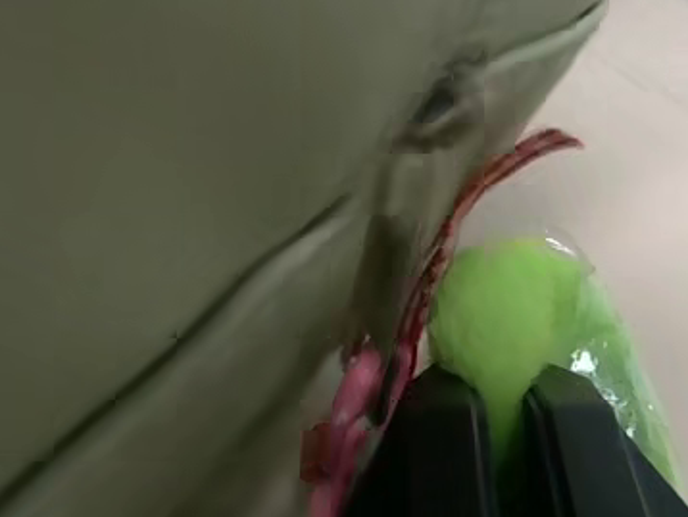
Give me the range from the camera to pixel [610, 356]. 3.9 in
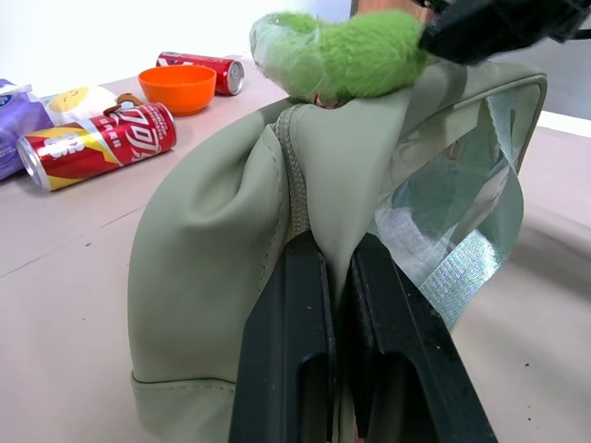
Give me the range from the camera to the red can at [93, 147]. 13.5 in
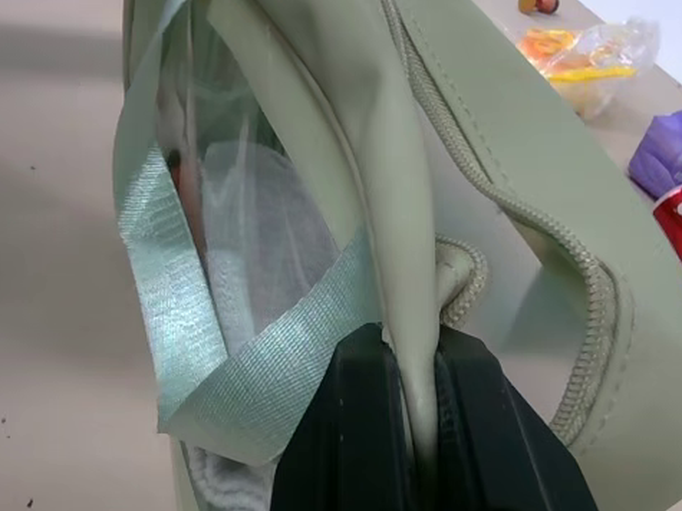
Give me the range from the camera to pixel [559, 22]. 27.6 in
